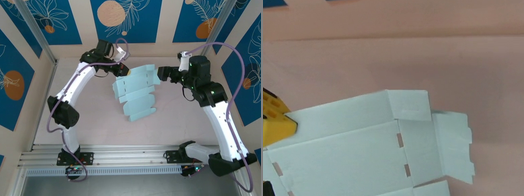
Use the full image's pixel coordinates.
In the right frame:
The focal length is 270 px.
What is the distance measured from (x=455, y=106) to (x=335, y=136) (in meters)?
0.31

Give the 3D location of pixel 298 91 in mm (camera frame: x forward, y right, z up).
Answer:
(701, -250, 16)

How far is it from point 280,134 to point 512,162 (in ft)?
1.19

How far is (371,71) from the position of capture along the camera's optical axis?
0.66 metres

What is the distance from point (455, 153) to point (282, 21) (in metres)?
0.69

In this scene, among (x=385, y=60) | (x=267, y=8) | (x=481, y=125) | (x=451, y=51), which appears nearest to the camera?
(x=481, y=125)

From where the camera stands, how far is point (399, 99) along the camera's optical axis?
0.27m

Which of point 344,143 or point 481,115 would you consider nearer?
point 344,143

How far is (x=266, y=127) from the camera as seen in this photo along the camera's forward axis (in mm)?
253

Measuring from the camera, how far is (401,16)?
25.12 inches

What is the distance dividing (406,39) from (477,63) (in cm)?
20.0

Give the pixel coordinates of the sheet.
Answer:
(354, 168)

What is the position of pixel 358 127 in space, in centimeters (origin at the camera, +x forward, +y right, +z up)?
(28.6, -3.7, -3.2)

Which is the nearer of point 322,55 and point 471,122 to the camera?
point 471,122

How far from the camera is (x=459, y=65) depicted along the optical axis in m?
0.58

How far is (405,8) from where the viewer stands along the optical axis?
0.61m

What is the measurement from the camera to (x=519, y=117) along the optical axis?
47.4 centimetres

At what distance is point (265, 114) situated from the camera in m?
0.26
